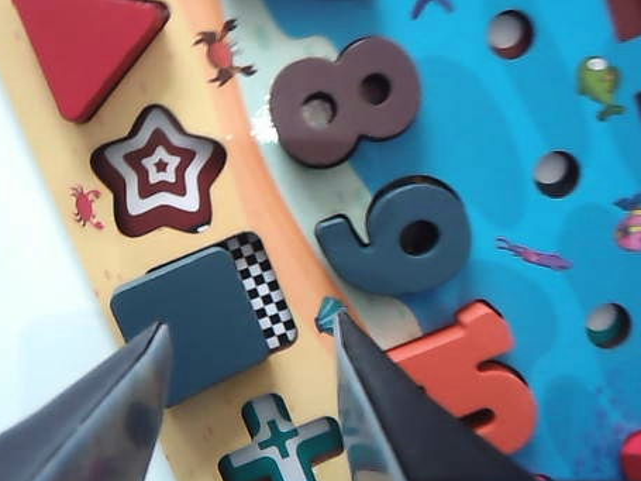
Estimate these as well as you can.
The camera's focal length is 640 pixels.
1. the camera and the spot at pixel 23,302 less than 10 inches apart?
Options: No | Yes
Yes
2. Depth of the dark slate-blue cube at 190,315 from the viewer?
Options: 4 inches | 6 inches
6 inches
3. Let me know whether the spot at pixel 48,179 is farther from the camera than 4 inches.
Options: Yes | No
Yes
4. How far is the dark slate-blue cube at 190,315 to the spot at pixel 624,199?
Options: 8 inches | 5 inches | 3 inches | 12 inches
5 inches
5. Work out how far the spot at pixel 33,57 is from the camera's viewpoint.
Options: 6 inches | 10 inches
6 inches
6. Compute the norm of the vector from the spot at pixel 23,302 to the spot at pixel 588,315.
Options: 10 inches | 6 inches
6 inches
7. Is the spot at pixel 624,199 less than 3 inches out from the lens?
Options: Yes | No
No
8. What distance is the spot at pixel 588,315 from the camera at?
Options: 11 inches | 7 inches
7 inches
